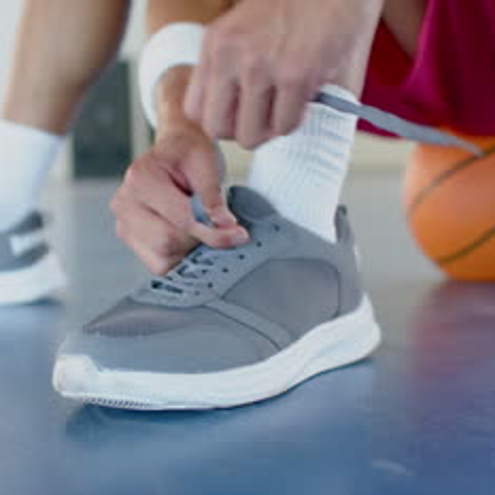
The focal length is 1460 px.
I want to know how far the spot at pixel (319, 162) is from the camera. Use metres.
around 1.27 meters
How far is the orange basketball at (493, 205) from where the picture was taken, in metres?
around 1.85 meters
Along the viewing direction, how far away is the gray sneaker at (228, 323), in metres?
around 1.20 meters
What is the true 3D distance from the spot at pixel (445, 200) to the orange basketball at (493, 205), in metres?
around 0.07 meters
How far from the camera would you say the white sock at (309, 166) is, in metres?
around 1.26 meters
